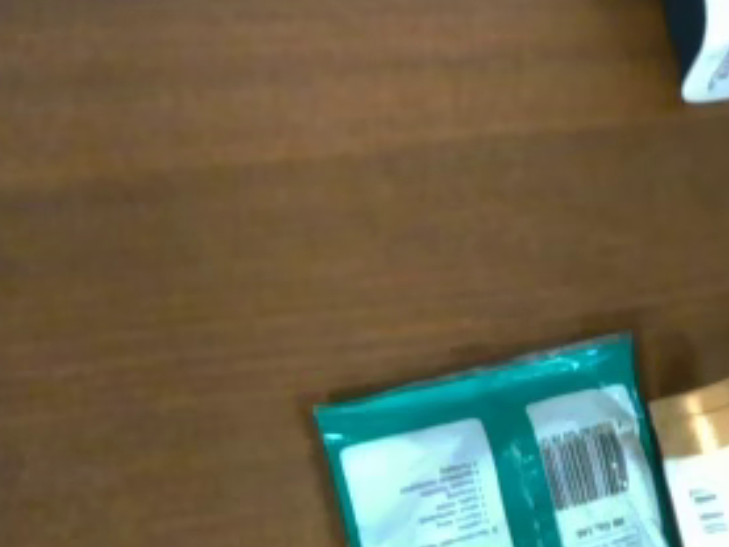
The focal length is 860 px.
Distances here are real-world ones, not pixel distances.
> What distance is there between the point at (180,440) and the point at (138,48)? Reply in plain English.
I get 6.8 inches.
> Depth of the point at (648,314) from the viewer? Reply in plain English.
I'd estimate 15.1 inches.
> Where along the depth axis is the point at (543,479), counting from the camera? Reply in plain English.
Roughly 13.9 inches.
